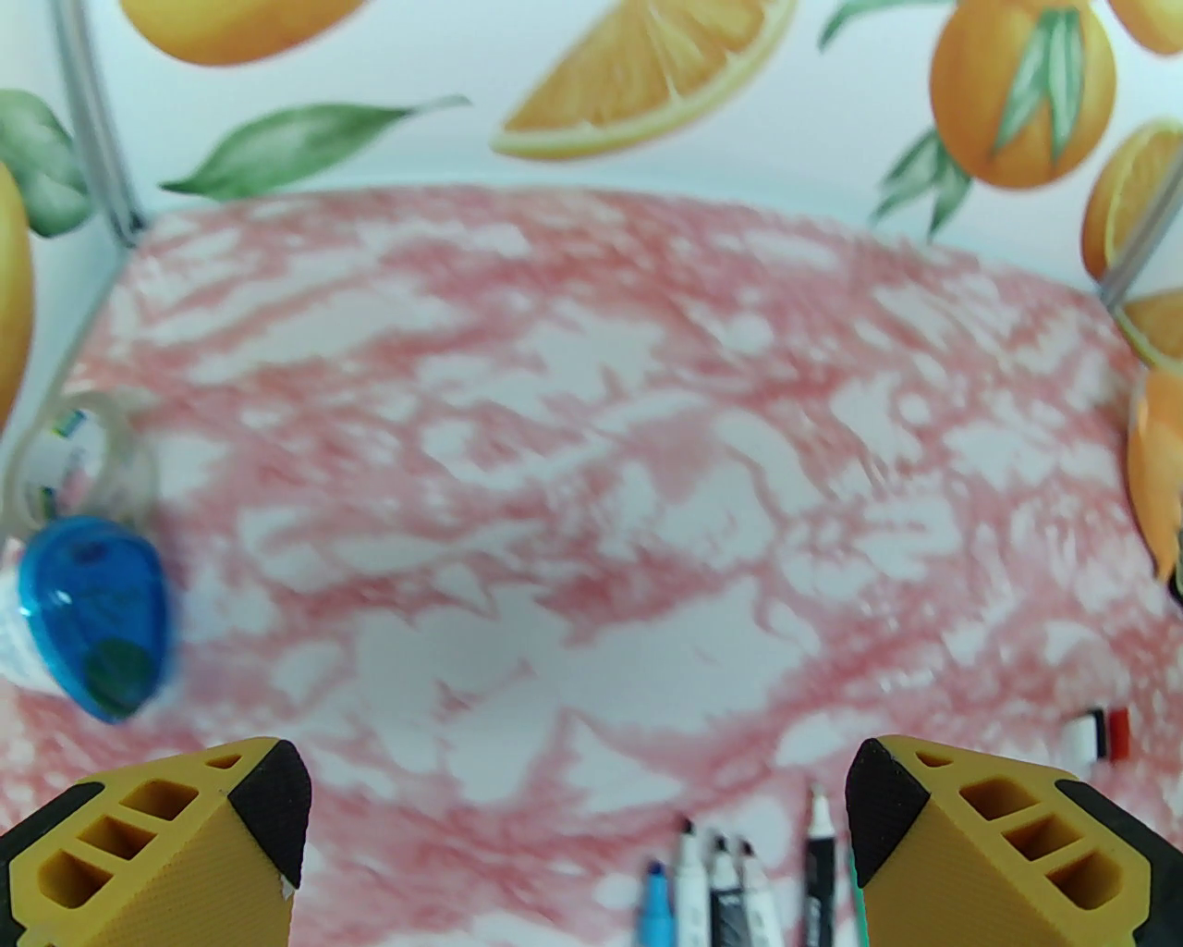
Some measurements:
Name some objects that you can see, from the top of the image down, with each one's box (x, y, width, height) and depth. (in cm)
clear tape roll: [3, 391, 153, 150]; 26.5 cm
black marker: [803, 786, 32, 161]; 23.1 cm
white marker: [674, 818, 36, 129]; 21.5 cm
black marker: [710, 836, 40, 111]; 20.7 cm
white marker: [741, 841, 43, 106]; 20.6 cm
blue marker: [637, 861, 38, 86]; 20.9 cm

